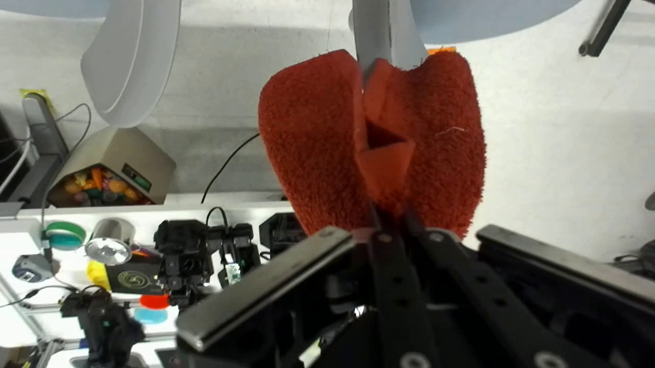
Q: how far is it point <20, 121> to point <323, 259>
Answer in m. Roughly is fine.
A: approximately 1.70 m
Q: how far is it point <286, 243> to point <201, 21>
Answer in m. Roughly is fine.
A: approximately 0.80 m
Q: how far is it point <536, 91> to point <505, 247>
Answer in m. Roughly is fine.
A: approximately 1.57 m
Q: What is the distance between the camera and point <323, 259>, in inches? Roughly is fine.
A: approximately 4 in
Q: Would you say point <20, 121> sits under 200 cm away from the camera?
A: yes
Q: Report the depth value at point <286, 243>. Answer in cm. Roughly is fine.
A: approximately 87 cm
